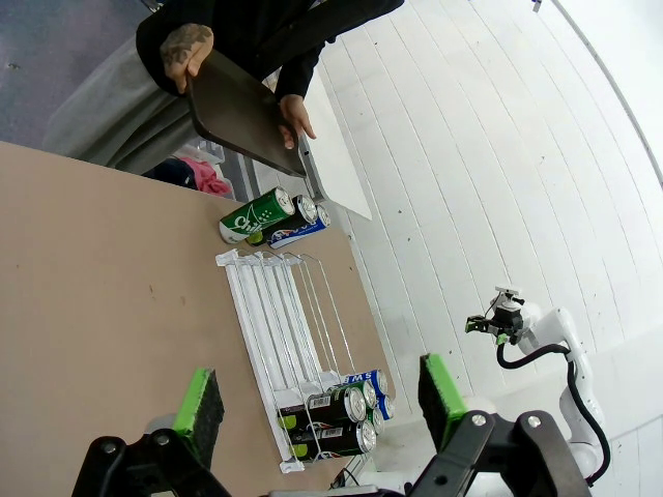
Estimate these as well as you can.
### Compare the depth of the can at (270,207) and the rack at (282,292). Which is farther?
rack

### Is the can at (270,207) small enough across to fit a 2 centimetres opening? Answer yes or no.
no

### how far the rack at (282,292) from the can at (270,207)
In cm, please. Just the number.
21.1

